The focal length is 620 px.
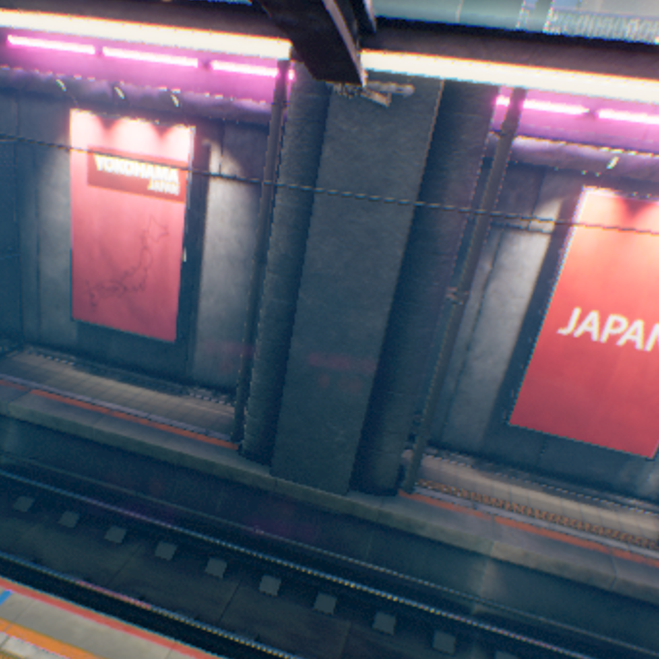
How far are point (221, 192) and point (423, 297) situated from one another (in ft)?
16.9

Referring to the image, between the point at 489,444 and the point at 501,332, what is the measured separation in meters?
2.43

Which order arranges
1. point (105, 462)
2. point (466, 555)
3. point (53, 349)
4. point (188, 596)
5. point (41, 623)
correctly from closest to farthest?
point (41, 623) < point (188, 596) < point (466, 555) < point (105, 462) < point (53, 349)

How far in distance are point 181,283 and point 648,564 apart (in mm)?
10323

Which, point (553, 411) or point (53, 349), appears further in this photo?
point (53, 349)

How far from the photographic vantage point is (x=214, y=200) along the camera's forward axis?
43.7 feet

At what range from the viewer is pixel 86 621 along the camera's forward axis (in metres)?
7.23

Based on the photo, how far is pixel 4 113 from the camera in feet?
45.1

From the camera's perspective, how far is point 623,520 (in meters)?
12.4

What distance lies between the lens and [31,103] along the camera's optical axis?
13571 millimetres

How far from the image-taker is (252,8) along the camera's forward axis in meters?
3.81

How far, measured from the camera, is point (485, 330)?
1285 centimetres

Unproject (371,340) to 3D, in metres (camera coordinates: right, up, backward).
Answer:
(0.63, -0.25, -10.52)

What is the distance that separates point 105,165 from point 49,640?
30.9ft

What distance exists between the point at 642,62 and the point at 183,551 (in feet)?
32.5

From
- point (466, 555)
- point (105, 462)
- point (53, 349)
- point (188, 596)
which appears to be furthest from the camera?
point (53, 349)

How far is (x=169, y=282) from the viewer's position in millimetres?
13245

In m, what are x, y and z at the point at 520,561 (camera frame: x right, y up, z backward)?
(3.31, -4.12, -10.89)

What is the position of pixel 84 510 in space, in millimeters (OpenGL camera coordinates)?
(-4729, -3484, -11058)

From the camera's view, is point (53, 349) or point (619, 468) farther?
point (53, 349)

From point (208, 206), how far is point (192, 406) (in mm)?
4340

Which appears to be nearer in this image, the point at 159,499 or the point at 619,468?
the point at 159,499

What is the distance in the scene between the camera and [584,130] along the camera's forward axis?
12032mm
